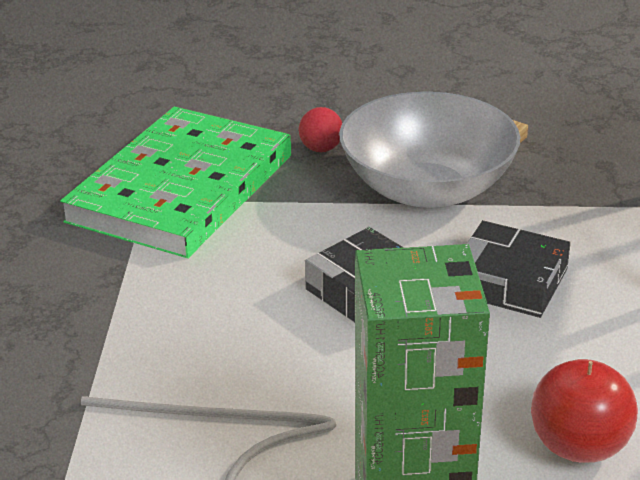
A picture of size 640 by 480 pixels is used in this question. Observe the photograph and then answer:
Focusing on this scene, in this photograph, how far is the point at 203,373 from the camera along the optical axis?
975 mm

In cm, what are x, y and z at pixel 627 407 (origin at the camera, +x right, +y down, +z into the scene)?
(20.5, 11.2, 86.0)

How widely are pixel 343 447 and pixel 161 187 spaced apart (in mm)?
348

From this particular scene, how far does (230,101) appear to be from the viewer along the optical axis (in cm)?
132.8

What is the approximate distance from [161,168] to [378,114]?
210 mm

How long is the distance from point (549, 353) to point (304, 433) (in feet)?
0.682

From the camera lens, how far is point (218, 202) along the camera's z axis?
3.702ft

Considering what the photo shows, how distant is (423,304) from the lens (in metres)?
0.730

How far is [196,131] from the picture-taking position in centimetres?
123.2

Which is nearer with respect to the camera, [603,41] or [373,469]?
[373,469]

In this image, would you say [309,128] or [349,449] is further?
[309,128]

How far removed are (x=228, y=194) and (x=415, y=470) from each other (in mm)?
419

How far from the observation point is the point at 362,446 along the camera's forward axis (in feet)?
2.638

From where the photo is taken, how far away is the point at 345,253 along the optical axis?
104.8 centimetres

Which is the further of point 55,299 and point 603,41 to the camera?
point 603,41

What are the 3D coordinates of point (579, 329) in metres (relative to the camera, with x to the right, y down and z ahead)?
(0.204, 0.070, 1.012)

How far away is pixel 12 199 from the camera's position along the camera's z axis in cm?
118.0

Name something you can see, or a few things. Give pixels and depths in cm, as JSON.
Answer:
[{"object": "box", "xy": [518, 266], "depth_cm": 103.3}]
